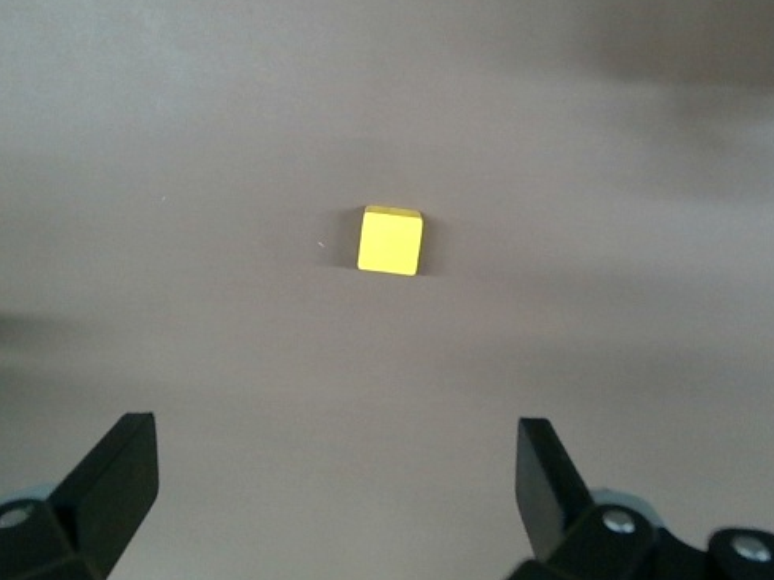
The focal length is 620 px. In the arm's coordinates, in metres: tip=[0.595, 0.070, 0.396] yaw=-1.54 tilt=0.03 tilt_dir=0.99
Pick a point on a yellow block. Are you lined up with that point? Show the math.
Yellow block: at (390, 230)
Where the gripper would land: (376, 240)
Error right in the picture ~ 0.011 m
Error up in the picture ~ 0.009 m
Picture right, in the arm's axes = (cos(yaw), sin(yaw)) = (cos(-1.54), sin(-1.54)) = (0.031, -1.000)
Picture up, in the arm's axes = (-sin(yaw), cos(yaw)) = (1.000, 0.031)
Move = error right * picture right + error up * picture up = 0.011 * (0.031, -1.000) + 0.009 * (1.000, 0.031) = (0.009, -0.011) m
New position = tip + move = (0.595, 0.070) + (0.009, -0.011) = (0.604, 0.059) m
Length of the move = sqrt(0.009**2 + (-0.011)**2) = 0.014 m
Lined up (within 0.02 m)? 0.014 < 0.02, so yes
